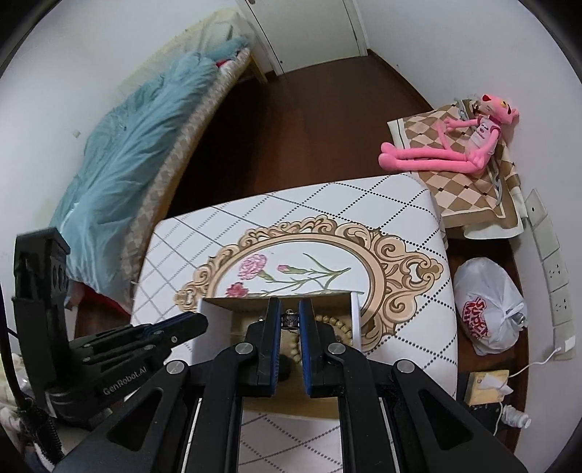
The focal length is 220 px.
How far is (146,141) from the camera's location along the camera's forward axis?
579 millimetres

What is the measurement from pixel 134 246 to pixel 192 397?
63.4 cm

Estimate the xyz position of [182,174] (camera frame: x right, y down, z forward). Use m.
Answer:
(-0.424, -0.288, 0.780)

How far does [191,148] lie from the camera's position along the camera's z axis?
790 millimetres

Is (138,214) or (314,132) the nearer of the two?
(138,214)

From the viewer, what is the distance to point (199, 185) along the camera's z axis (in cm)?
128.2

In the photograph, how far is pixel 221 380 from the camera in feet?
0.191

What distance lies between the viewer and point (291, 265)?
30.8cm

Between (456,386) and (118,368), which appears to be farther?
(456,386)

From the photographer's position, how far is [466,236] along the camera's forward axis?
1.485 ft

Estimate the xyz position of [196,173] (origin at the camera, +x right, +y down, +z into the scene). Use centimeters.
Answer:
(-62.0, -49.4, 135.7)

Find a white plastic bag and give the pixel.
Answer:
(487,305)

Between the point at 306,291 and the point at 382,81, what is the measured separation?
167.8cm

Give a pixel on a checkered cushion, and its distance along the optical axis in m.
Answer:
(469,189), 0.457 m

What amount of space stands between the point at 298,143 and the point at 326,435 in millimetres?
1229

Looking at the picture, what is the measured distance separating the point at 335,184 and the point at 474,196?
0.442 metres

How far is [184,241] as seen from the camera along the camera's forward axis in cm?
41.3

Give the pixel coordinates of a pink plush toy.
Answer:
(478, 159)

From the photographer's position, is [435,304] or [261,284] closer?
[435,304]

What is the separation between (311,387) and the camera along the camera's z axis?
0.063 meters

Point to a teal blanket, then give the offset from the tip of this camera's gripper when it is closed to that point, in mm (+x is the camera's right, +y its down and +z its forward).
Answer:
(138,138), offset (-525, -417, 452)

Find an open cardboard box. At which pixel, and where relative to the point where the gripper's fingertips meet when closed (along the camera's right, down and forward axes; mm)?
(226, 309), offset (-87, 47, 157)

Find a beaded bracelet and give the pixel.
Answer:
(335,324)
